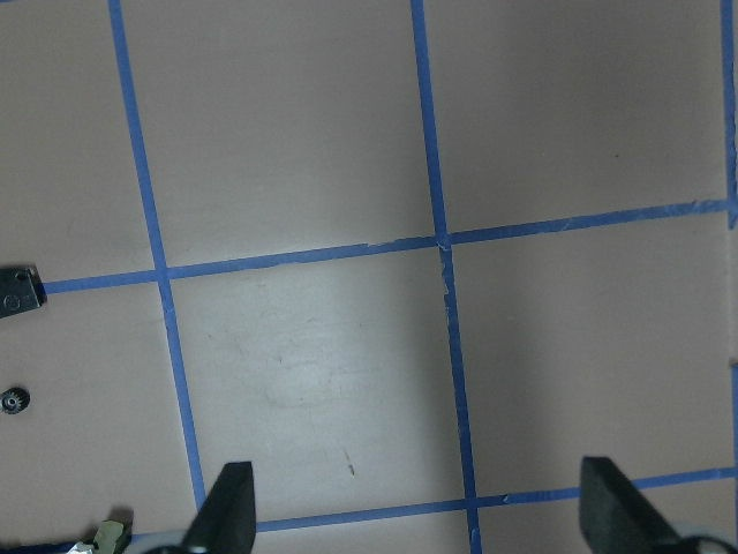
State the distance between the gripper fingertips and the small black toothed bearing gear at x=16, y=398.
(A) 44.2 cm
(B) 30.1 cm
A
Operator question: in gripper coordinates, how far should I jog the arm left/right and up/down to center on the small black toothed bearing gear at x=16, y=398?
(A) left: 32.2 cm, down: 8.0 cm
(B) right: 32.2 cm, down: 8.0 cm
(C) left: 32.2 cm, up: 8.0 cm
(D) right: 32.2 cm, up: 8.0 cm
A
